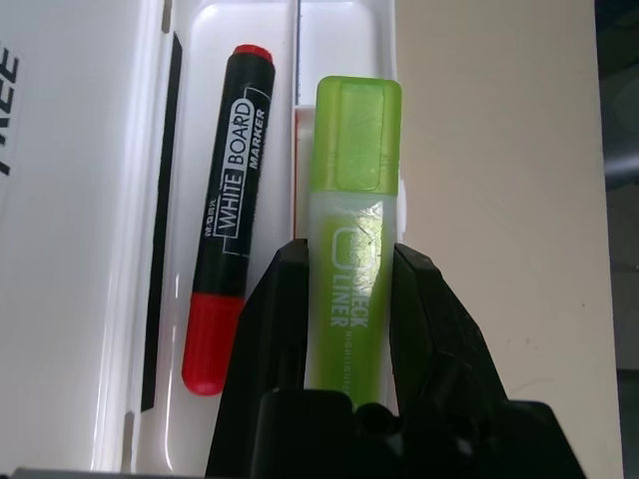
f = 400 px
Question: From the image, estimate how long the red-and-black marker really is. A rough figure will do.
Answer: 5 inches.

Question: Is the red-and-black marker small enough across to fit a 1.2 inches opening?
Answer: Yes.

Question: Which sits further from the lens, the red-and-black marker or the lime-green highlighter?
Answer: The red-and-black marker.

